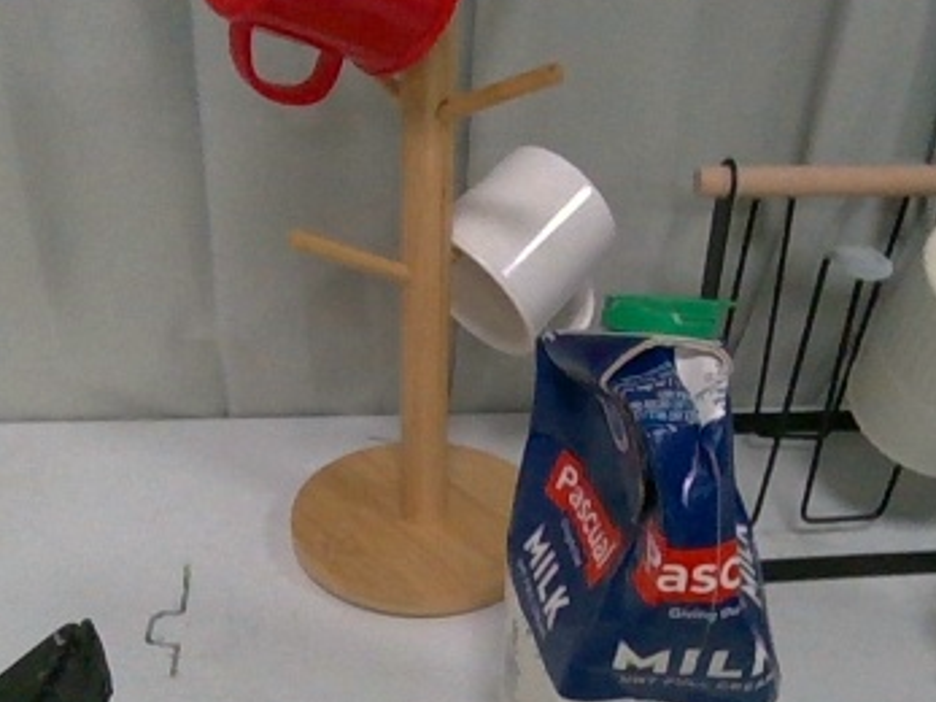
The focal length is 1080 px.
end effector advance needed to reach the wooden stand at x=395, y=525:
33.6 centimeters
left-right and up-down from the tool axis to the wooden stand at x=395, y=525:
left 2.4 centimeters, down 23.3 centimeters
